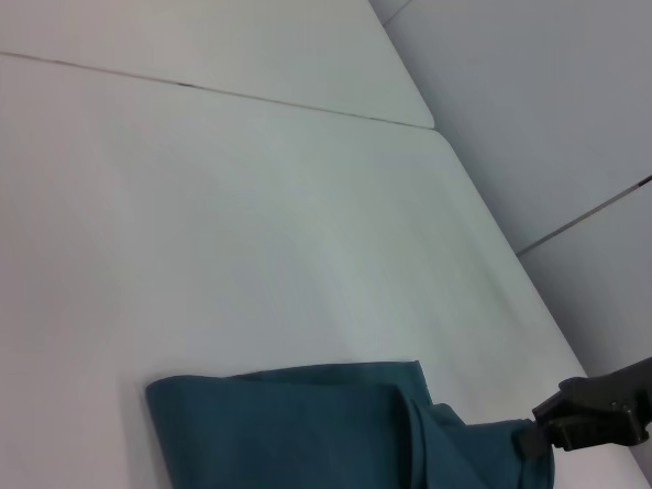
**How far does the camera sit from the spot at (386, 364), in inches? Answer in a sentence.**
The depth of the spot at (386, 364) is 21 in.

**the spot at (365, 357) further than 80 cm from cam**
no

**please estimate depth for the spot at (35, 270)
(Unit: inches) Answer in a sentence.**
The camera sees the spot at (35, 270) at a depth of 14 in.

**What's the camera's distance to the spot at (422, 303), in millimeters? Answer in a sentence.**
The depth of the spot at (422, 303) is 626 mm.

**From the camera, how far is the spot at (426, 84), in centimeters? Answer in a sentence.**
The camera is separated from the spot at (426, 84) by 94 cm.

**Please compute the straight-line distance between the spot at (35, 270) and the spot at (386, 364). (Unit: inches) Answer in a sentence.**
The spot at (35, 270) and the spot at (386, 364) sit about 11 in from each other.

